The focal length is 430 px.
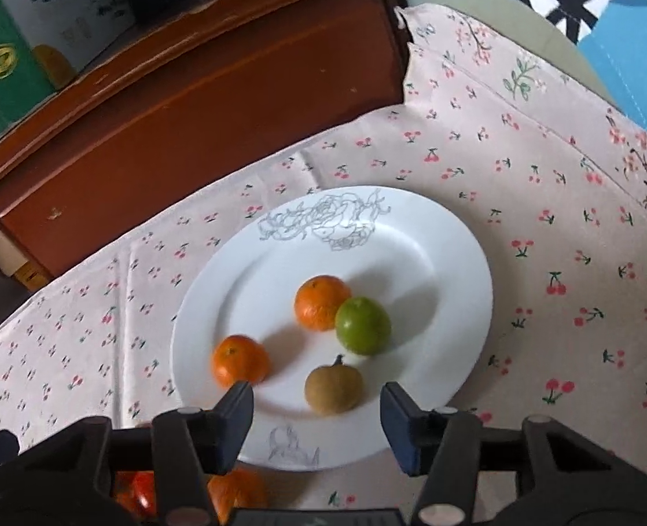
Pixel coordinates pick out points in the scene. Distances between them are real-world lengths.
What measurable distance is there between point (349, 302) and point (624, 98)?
0.582 ft

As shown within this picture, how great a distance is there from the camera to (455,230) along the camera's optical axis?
26.1 cm

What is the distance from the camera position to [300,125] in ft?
1.303

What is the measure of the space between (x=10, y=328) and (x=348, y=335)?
0.422 m

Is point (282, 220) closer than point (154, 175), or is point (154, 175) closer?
point (282, 220)

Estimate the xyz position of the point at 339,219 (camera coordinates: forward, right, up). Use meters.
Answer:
(0.310, 0.012, 0.031)

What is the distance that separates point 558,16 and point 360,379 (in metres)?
0.218

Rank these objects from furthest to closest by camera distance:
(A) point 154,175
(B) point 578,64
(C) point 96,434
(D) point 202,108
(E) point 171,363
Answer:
(A) point 154,175
(D) point 202,108
(E) point 171,363
(B) point 578,64
(C) point 96,434

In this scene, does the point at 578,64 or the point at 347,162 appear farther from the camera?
the point at 347,162

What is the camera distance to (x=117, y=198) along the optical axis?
387 mm

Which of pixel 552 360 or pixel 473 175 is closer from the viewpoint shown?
pixel 552 360

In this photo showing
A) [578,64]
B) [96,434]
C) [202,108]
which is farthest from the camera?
[202,108]

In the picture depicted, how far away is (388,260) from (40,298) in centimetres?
38.0

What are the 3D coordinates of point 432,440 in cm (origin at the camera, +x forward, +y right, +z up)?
(9.2, 2.6, -4.1)

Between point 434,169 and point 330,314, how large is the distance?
159mm

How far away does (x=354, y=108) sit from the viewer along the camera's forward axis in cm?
39.9

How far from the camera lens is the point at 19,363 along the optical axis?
1.162 ft

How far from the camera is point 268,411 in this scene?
0.227 meters

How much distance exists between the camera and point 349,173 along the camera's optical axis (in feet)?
1.174

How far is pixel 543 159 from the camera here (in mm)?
256

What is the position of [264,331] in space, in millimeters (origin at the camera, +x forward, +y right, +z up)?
(271, -38, -44)

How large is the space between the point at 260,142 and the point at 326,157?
0.223 ft

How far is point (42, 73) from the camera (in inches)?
10.84
